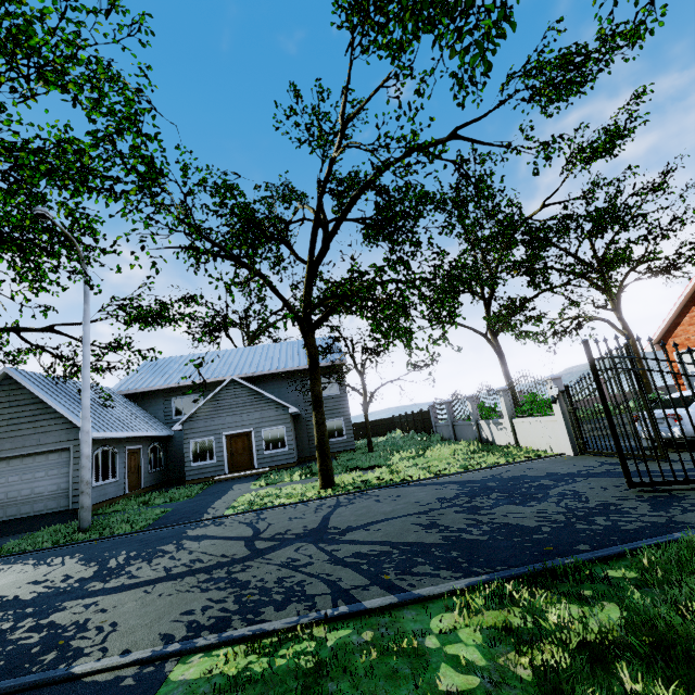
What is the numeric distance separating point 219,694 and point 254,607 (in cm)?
159

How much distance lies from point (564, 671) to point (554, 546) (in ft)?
8.90

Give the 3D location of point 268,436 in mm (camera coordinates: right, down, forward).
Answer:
(-4545, 5110, 20062)

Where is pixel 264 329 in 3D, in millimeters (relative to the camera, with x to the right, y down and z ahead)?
(-11243, -2425, 47031)

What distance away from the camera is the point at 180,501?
14.2 meters

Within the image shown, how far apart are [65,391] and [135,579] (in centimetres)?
1436

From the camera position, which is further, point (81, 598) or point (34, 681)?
point (81, 598)

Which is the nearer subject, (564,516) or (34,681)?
(34,681)

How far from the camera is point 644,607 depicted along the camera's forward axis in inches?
117

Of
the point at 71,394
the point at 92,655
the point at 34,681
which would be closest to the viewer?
the point at 34,681

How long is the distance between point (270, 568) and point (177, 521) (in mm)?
6615

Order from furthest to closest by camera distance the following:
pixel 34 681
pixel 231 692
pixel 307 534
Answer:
pixel 307 534 > pixel 34 681 > pixel 231 692

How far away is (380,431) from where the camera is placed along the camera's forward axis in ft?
119

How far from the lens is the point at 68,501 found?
14164 millimetres

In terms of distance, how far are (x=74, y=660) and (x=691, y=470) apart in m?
10.8

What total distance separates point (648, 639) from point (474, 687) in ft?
4.59

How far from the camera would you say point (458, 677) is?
265cm

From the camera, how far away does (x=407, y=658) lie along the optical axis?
116 inches

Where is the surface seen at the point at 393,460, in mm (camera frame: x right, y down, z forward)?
(1928, 4740, 14516)

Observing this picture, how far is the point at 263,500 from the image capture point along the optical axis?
1171 centimetres

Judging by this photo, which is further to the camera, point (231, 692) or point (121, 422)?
point (121, 422)

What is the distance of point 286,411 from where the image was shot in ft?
67.0

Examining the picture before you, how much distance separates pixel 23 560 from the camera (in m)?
8.84
